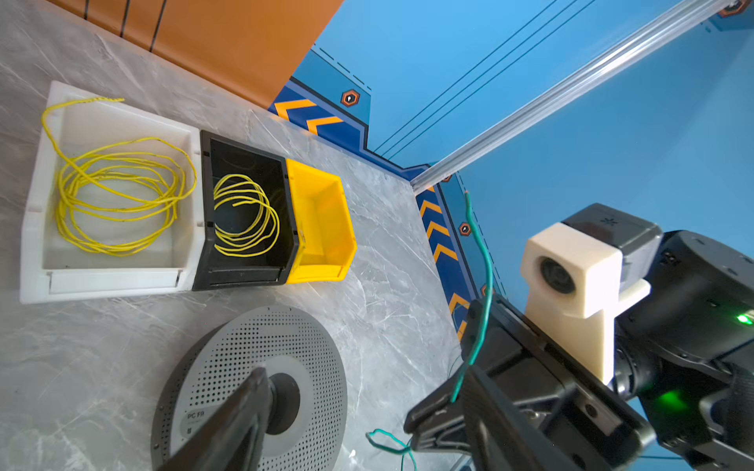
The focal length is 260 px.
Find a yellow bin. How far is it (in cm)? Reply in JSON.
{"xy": [326, 254], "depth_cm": 50.9}
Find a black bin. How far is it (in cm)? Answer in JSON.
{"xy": [229, 157], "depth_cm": 37.8}
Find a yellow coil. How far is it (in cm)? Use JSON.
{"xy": [69, 183], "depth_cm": 27.6}
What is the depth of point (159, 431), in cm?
25.9
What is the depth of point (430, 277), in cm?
79.1
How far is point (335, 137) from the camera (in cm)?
71.1
